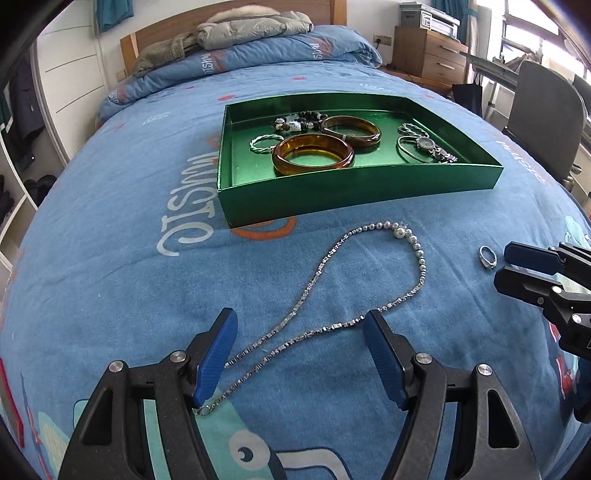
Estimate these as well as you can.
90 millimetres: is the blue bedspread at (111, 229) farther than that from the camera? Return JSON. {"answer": true}
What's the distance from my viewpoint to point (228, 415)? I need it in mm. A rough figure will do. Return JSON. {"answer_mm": 93}
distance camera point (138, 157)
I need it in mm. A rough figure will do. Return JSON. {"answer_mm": 265}
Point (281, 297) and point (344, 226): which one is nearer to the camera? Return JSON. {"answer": "point (281, 297)"}
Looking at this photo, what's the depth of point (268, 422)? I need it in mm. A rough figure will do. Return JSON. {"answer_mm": 92}
